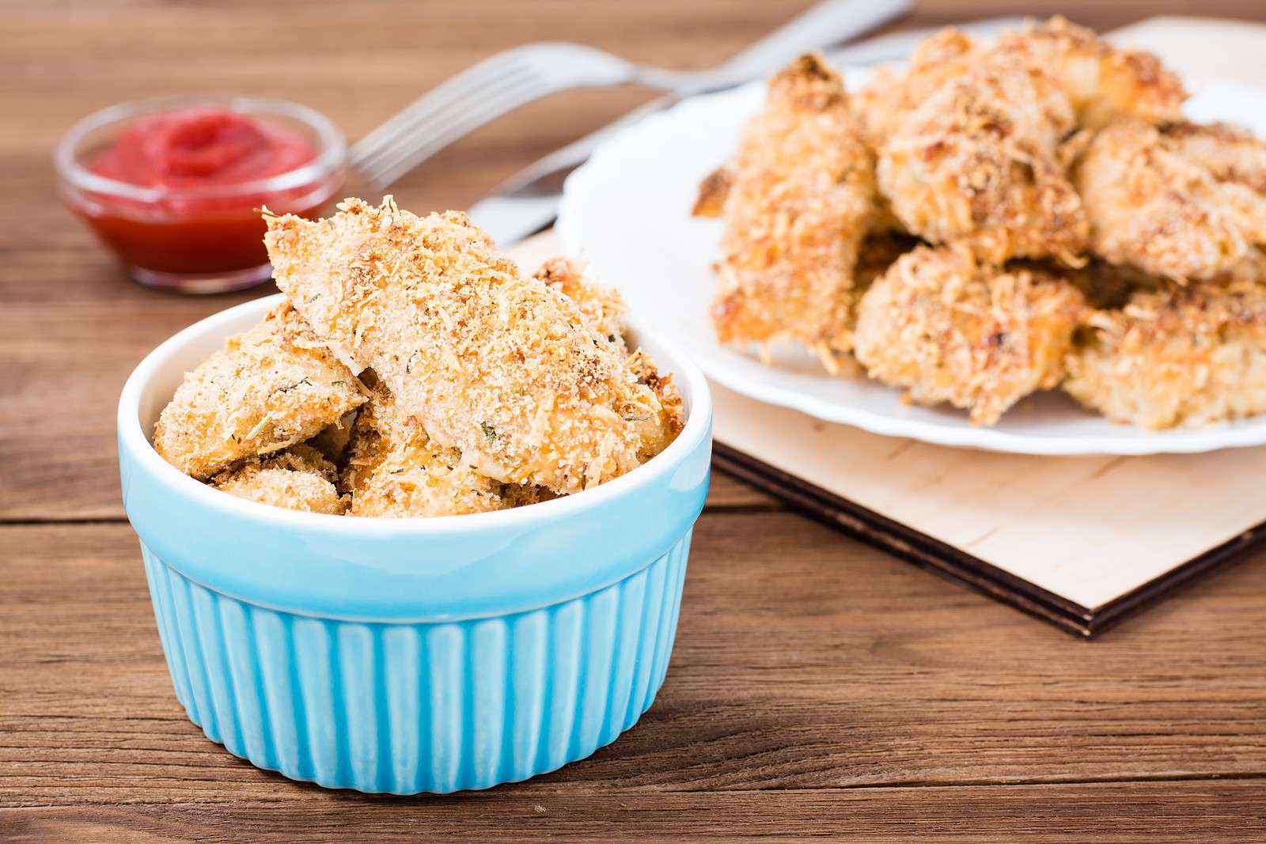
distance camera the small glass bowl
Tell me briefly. 532 millimetres from the camera.
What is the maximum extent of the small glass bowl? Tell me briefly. I'd say 71 millimetres.
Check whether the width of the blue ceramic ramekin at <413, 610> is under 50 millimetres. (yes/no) no
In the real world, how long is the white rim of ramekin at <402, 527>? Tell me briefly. About 86 millimetres.
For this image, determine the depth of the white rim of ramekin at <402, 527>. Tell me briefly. Maybe 308 millimetres.
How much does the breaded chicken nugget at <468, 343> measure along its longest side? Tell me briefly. It's about 71 millimetres long.
